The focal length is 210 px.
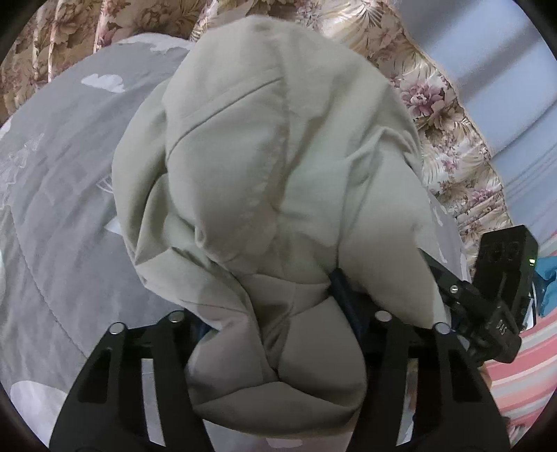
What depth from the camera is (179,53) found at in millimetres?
220

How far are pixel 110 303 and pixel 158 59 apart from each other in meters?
0.294

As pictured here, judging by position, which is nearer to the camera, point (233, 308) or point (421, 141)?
point (233, 308)

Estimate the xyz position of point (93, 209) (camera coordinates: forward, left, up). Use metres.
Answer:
(0.097, 0.115, 0.009)

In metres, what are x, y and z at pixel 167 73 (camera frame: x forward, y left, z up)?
(0.186, 0.133, 0.179)

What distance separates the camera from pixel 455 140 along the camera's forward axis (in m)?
0.415

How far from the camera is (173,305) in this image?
10.2cm

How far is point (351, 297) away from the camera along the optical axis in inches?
3.46

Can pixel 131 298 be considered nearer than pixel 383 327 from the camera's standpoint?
No

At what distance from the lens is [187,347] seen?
2.59 inches

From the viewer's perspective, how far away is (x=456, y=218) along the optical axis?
606 mm

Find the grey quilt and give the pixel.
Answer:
(59, 194)

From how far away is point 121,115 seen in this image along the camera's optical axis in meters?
0.133

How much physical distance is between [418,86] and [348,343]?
519 millimetres

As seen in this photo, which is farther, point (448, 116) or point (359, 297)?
point (448, 116)

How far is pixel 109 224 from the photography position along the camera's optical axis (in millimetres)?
100

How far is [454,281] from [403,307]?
0.052m
